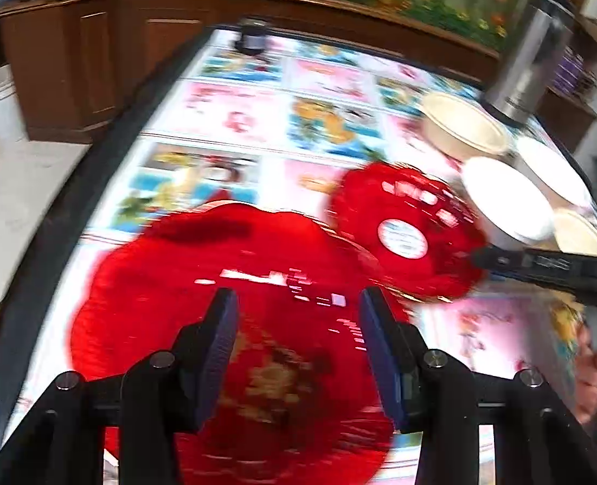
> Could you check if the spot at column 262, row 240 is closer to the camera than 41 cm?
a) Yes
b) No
a
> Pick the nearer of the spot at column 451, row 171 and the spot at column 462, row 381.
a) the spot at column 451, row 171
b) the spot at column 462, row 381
b
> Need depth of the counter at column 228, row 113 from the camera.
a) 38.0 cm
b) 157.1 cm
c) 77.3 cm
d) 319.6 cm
a
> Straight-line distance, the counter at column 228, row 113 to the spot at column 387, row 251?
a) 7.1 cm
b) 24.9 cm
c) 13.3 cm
b
